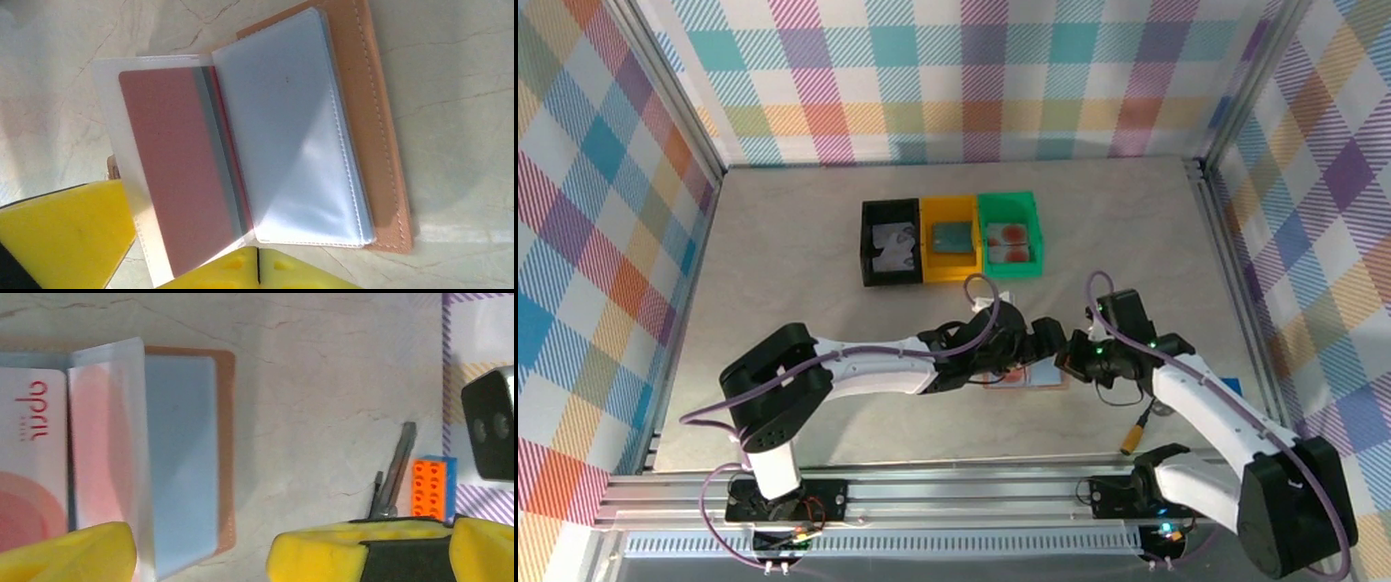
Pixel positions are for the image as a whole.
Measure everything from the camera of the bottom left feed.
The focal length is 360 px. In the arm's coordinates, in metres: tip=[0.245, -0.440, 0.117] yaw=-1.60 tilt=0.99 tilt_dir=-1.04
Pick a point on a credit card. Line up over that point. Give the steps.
Credit card: pixel (32, 458)
Spot straight below the gripper: (114, 489)
Offset right in the image: about -0.033 m
Offset up in the image: about 0.018 m
Image right, in the arm's axes = (cos(yaw), sin(yaw)) = (cos(-1.60), sin(-1.60)) = (-0.029, -1.000)
Image up, in the arm's axes = (-sin(yaw), cos(yaw)) = (1.000, -0.029)
Move = offset right * image right + offset up * image up = -0.033 * (-0.029, -1.000) + 0.018 * (1.000, -0.029) = (0.019, 0.032) m
Target = tip + move = (0.245, -0.440) + (0.019, 0.032) = (0.264, -0.408) m
Length of the move = sqrt(0.019^2 + 0.032^2) = 0.037 m
Lined up already (within 0.02 m)? 0.037 >= 0.02, so no
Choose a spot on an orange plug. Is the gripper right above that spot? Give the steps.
Orange plug: pixel (428, 485)
Spot straight below the gripper: (114, 489)
Offset right in the image: about 0.319 m
Offset up in the image: about -0.051 m
Image right, in the arm's axes = (cos(yaw), sin(yaw)) = (cos(-1.60), sin(-1.60)) = (-0.029, -1.000)
Image up, in the arm's axes = (-sin(yaw), cos(yaw)) = (1.000, -0.029)
Move = offset right * image right + offset up * image up = 0.319 * (-0.029, -1.000) + (-0.051) * (1.000, -0.029) = (-0.060, -0.318) m
Target = tip + move = (0.245, -0.440) + (-0.060, -0.318) = (0.185, -0.758) m
Length of the move = sqrt((-0.060)^2 + (-0.318)^2) = 0.324 m
Lined up (within 0.02 m)? 0.324 >= 0.02, so no
